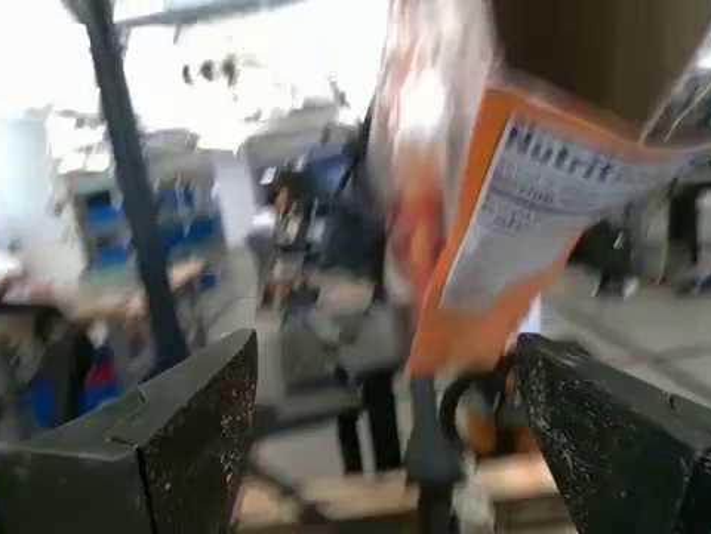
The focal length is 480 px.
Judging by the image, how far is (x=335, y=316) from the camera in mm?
1619

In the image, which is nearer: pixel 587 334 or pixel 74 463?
pixel 74 463

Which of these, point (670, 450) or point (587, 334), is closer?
point (670, 450)

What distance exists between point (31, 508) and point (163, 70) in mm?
5133

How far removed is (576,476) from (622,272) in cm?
580.6

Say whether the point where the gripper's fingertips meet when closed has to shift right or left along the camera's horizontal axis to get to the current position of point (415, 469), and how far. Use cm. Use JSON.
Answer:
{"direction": "right", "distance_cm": 8.2}

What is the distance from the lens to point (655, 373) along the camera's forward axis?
123.92 inches

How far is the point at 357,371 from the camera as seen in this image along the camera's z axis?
117.1 cm

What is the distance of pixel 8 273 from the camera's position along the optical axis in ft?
7.766

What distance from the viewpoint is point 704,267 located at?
485.5 cm

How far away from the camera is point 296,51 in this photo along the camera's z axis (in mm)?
4597

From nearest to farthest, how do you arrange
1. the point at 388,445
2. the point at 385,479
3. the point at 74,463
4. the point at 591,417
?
the point at 74,463
the point at 591,417
the point at 385,479
the point at 388,445

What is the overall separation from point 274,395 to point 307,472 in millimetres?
1244

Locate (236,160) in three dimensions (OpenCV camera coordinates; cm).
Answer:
(-126.5, -112.4, 505.7)

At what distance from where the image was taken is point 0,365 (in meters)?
2.218

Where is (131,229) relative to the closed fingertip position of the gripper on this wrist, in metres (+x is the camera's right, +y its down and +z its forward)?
(-0.325, -0.073, 0.558)

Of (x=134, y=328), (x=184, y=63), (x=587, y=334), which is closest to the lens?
(x=134, y=328)

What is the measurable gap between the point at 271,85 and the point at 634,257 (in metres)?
4.338

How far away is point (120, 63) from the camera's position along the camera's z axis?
659mm

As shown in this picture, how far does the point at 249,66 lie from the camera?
459.0 cm

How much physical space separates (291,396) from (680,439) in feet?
4.069

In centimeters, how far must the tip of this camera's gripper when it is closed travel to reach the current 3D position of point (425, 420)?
67.8

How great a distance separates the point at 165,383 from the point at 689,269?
5.926 m

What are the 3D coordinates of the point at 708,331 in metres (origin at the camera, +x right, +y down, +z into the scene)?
(2.681, 0.489, 3.640)

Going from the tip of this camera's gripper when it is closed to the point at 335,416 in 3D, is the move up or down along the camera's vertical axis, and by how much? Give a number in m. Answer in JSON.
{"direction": "down", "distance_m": 0.346}

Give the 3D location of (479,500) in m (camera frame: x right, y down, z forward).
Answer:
(0.214, 0.404, 0.825)

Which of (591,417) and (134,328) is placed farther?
(134,328)
